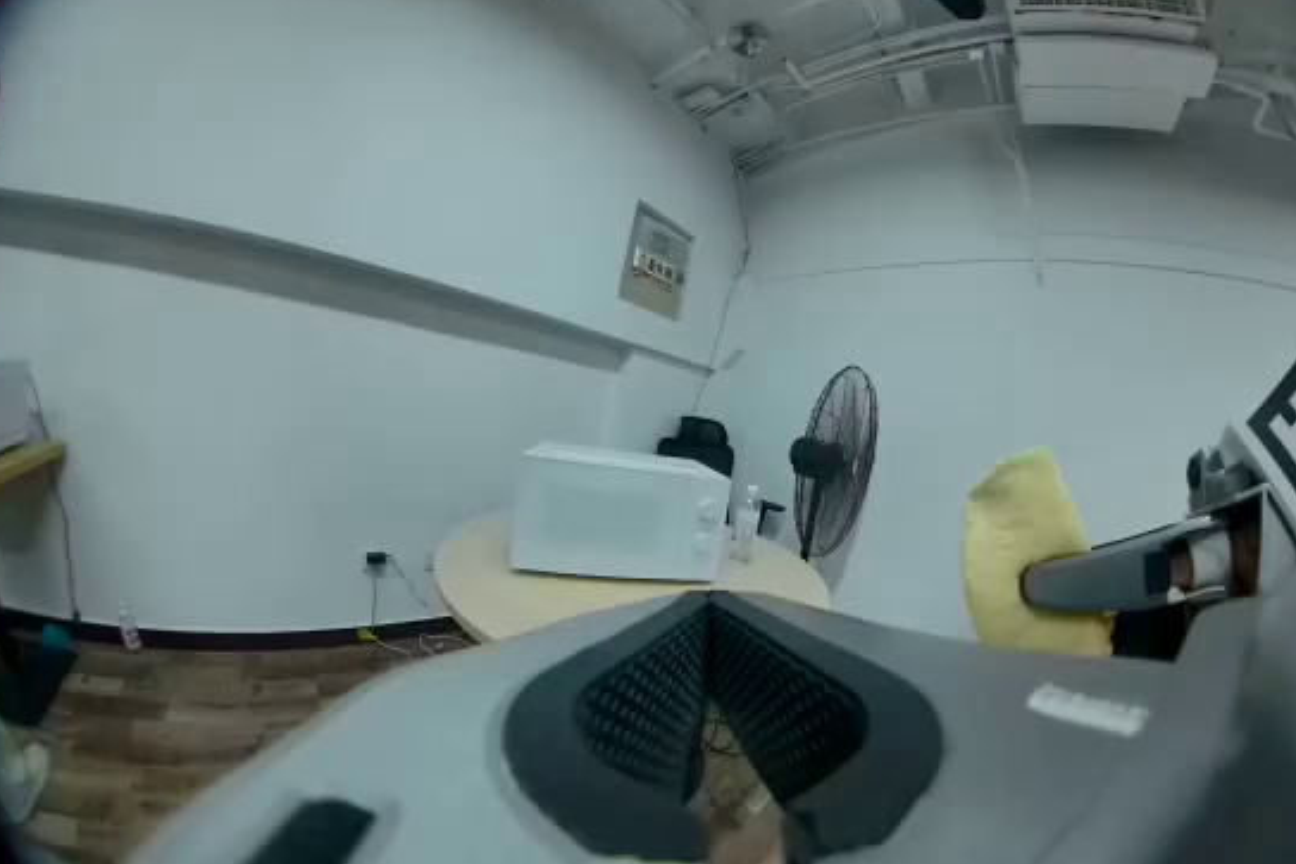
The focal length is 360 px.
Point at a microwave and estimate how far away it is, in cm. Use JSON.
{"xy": [599, 512], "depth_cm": 73.3}
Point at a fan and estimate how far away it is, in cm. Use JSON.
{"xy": [830, 458], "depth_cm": 141.2}
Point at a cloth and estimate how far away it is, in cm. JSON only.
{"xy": [1020, 512], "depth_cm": 16.3}
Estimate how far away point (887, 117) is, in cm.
166.0
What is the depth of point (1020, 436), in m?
1.297
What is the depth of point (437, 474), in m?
1.314
